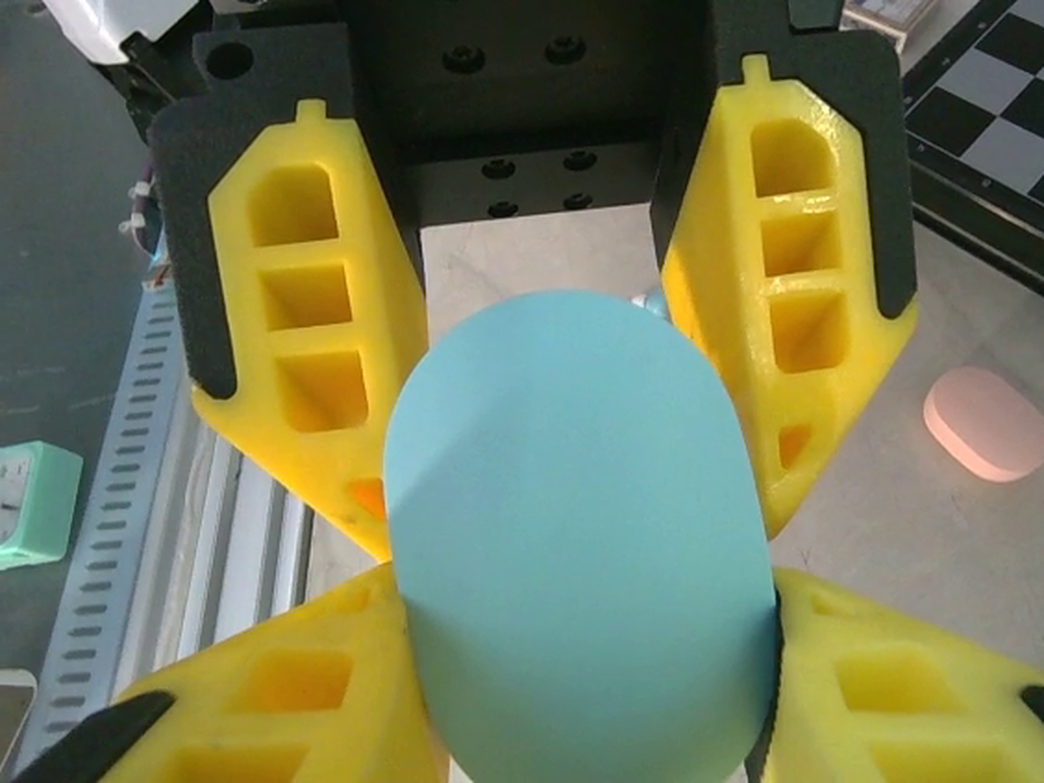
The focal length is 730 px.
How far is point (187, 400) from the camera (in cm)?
43.4
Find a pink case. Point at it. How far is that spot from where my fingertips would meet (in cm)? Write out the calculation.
Where the fingertips would meet: at (595, 615), depth ~ 9.3 cm
Pink case: at (985, 422), depth ~ 35.0 cm
Ahead = object depth - fingertip depth = 35.0 - 9.3 = 25.7 cm
Right of the fingertips ~ 19.3 cm
Down from the fingertips ~ 0.5 cm
Total distance = sqrt(ahead**2 + right**2 + down**2) = sqrt(25.7**2 + 19.3**2 + 0.5**2) = 32.1 cm
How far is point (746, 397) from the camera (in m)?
0.10
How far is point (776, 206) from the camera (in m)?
0.10
